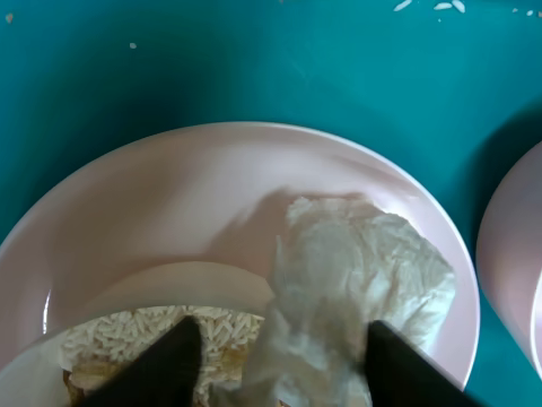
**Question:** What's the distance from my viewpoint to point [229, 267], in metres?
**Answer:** 0.143m

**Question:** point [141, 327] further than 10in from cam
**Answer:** Nope

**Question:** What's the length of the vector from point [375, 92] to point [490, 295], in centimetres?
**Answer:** 9.6cm

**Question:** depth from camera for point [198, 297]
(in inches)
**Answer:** 5.1in

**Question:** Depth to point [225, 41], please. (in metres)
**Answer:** 0.123m

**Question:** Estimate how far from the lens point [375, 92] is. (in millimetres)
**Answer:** 134mm

